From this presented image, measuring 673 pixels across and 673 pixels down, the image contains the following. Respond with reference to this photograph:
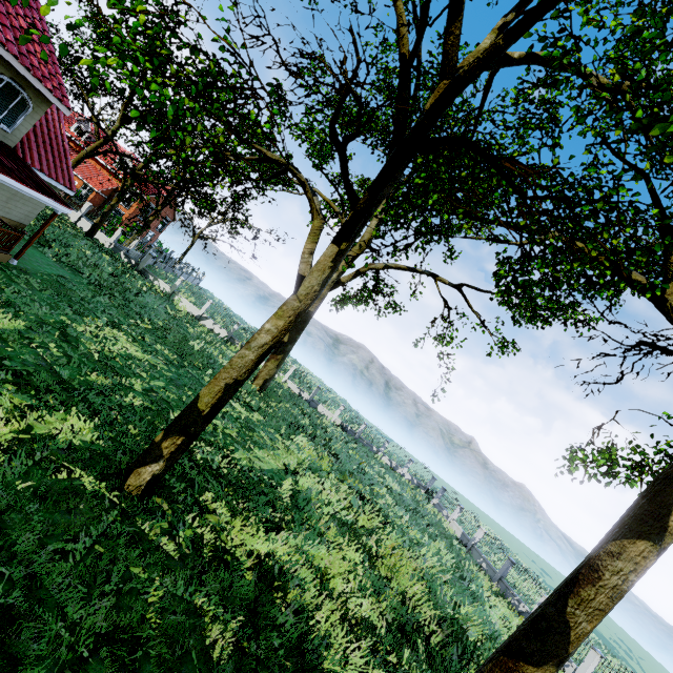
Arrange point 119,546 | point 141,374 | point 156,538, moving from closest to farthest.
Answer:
1. point 119,546
2. point 156,538
3. point 141,374

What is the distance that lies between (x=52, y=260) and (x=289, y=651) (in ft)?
66.4

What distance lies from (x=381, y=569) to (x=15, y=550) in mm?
11271

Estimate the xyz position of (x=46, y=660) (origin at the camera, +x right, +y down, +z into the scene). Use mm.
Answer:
(-3652, 4090, 4242)

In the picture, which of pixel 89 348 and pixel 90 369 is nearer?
pixel 90 369

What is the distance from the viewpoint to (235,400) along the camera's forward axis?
18.5m

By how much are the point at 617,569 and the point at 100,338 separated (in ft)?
55.0

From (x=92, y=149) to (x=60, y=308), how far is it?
22761 mm

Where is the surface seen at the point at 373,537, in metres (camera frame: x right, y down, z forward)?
(1.60, 8.65, 14.46)

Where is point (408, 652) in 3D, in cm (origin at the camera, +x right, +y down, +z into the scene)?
(191, 839, 893)

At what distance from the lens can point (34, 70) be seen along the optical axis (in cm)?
1209

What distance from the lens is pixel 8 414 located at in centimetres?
709

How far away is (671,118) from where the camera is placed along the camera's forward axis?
19.7 ft

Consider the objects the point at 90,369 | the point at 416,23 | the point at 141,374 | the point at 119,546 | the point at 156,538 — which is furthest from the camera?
the point at 416,23

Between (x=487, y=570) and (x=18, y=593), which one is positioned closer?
(x=18, y=593)

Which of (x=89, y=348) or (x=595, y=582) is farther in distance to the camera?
(x=89, y=348)

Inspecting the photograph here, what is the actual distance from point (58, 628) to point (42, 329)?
9.59 m

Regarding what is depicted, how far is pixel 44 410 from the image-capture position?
767 centimetres

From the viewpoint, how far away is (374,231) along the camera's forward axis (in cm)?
1203

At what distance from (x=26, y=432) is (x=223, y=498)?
498 centimetres

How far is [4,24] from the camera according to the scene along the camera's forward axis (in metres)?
11.0

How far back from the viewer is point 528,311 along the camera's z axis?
2491 centimetres

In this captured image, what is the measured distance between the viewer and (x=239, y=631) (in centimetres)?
649
